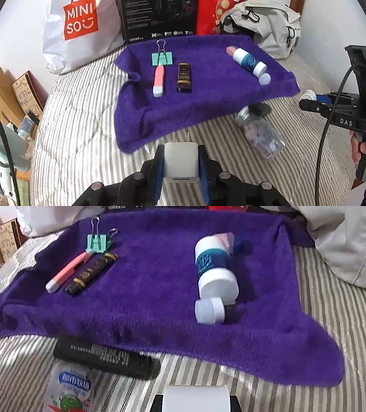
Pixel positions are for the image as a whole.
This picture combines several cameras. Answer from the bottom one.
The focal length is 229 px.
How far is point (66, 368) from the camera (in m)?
0.153
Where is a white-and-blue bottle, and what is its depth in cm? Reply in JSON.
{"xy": [214, 266], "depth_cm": 19.7}
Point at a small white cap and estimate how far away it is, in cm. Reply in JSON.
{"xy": [209, 310], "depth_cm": 18.8}
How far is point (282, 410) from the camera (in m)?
0.157
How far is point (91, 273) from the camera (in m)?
0.252
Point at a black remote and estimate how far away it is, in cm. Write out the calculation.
Pixel: (106, 357)
Edges: (104, 372), (110, 346)
Size in the image = √((110 - 104)² + (372 - 346)²) = 27 px
True size ≈ 2.0 cm
Distance from the camera = focal length × true size / size in the image = 229 × 2.0 / 27 = 17.0 cm
